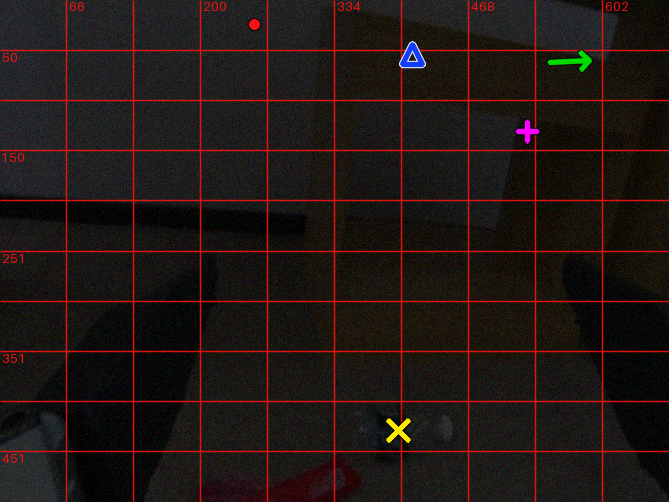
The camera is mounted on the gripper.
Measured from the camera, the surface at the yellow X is 25.2 inches away.
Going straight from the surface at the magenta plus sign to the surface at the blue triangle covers 21.9 inches.
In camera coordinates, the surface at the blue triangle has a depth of 26.8 inches.
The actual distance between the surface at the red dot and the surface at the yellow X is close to 32.3 inches.
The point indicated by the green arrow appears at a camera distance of 28.8 inches.
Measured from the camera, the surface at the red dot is 42.4 inches away.
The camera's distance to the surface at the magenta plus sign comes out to 42.8 inches.
